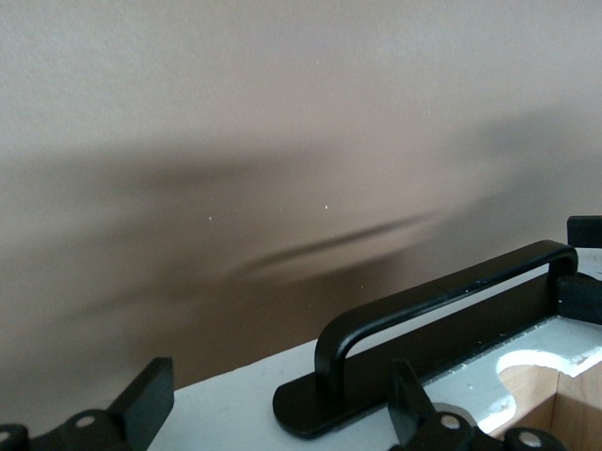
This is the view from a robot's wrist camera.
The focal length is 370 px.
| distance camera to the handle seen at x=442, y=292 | 16.9 centimetres |
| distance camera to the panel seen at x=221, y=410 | 15.5 centimetres |
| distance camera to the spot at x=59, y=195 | 21.6 centimetres |
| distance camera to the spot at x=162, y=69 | 22.2 centimetres |
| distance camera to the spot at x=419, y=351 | 17.2 centimetres |
